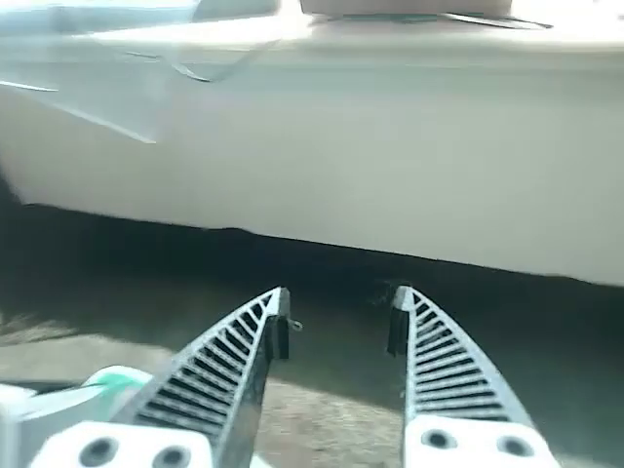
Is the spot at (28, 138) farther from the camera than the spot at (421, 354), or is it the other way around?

spot at (28, 138)

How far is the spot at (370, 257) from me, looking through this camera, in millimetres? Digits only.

534

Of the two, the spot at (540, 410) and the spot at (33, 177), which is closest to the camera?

spot at (540, 410)

